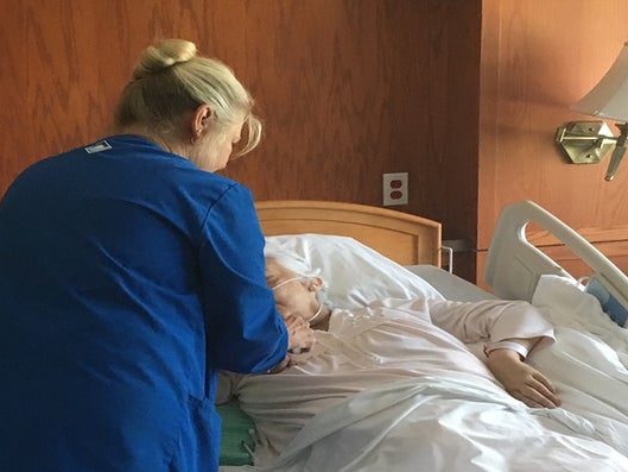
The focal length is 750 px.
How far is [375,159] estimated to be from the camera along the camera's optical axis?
2.47 meters

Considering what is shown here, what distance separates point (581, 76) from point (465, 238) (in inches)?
24.3

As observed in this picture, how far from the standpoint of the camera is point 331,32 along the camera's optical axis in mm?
2350

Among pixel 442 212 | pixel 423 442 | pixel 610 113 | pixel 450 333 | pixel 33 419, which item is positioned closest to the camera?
pixel 33 419

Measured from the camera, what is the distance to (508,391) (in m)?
1.46

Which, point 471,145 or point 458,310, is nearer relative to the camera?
point 458,310

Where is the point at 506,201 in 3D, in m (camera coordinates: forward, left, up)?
(2.38, -0.61, 0.11)

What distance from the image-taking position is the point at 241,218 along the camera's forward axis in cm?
111

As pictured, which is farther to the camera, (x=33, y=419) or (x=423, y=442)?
(x=423, y=442)

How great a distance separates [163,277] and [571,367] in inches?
33.5

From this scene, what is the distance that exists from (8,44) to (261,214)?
0.85 metres

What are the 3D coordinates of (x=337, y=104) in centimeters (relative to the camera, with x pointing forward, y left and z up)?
(240, -8, 42)

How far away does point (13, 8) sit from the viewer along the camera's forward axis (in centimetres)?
209

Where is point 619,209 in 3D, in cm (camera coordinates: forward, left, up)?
(247, -100, 9)

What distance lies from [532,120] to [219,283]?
1.56m

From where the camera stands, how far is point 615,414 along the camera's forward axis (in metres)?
1.34

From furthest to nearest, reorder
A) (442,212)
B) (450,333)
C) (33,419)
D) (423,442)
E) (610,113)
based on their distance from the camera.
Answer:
(442,212) → (610,113) → (450,333) → (423,442) → (33,419)

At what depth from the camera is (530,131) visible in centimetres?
235

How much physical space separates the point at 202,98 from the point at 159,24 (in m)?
1.13

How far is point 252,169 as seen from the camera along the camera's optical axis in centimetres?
237

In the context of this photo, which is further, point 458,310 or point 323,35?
point 323,35

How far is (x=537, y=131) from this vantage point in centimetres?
236

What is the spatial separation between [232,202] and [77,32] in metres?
1.30
